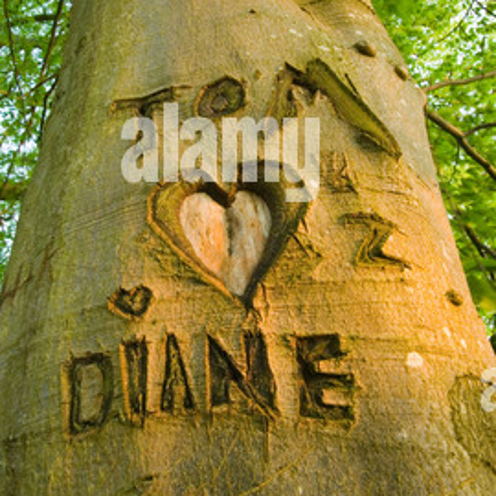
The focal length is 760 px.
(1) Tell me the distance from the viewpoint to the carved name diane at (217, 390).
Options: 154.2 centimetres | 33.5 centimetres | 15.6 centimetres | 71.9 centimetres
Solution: 71.9 centimetres
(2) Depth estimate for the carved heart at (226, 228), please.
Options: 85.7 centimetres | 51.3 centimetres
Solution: 85.7 centimetres
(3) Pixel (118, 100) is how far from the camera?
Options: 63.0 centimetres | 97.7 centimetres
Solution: 97.7 centimetres
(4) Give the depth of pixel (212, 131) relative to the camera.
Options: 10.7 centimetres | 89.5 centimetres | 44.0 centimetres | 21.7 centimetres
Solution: 89.5 centimetres
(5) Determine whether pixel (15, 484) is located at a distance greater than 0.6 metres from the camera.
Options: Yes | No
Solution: Yes
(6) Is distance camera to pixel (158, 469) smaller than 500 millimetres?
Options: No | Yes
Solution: No
